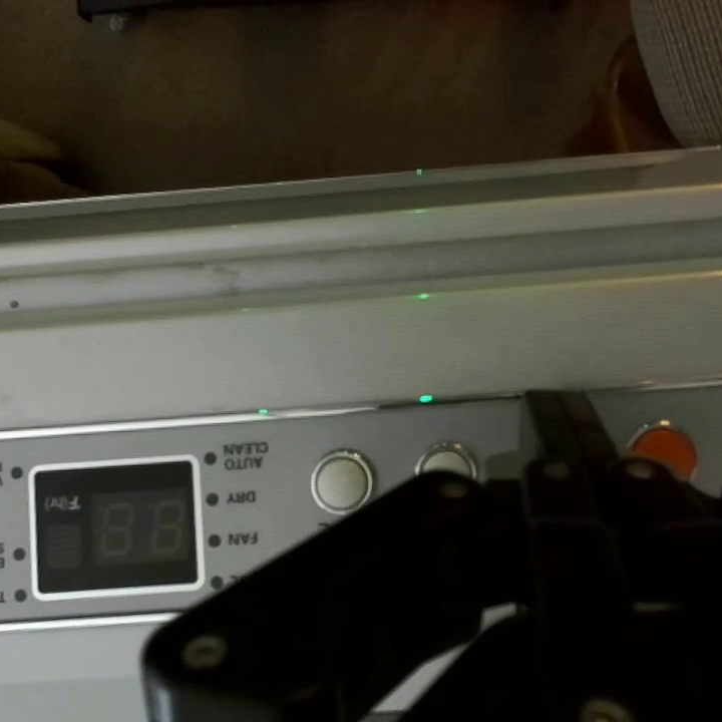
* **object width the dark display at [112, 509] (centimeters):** 4.0
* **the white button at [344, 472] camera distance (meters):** 0.181
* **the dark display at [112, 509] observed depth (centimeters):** 18.3
